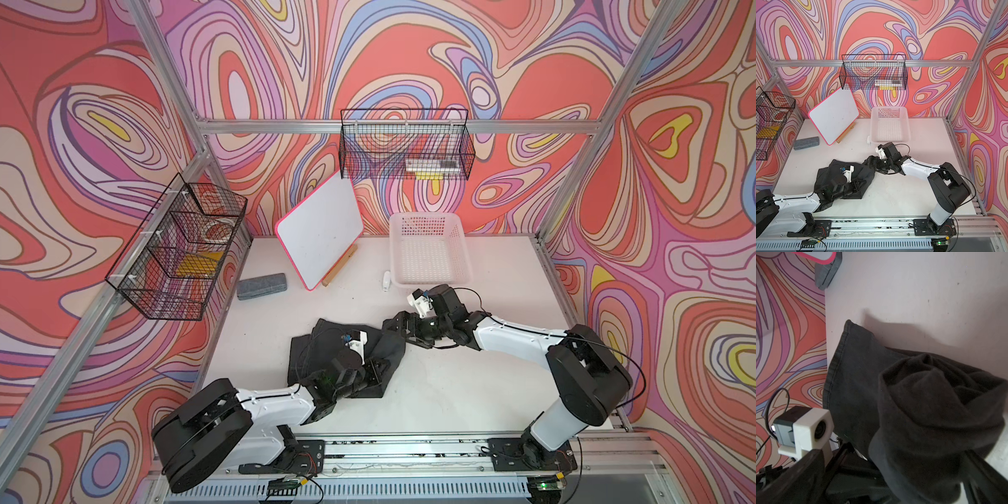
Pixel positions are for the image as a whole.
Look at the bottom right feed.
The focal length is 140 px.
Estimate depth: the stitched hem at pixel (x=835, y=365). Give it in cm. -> Maybe 26.9 cm.
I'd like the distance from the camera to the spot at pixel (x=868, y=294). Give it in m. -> It's 0.281 m away.
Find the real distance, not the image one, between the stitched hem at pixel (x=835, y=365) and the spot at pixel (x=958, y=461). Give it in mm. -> approx 236 mm
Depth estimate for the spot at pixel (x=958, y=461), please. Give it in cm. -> Roughly 8.7 cm.
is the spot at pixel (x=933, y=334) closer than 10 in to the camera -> yep
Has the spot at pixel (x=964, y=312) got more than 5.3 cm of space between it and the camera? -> yep
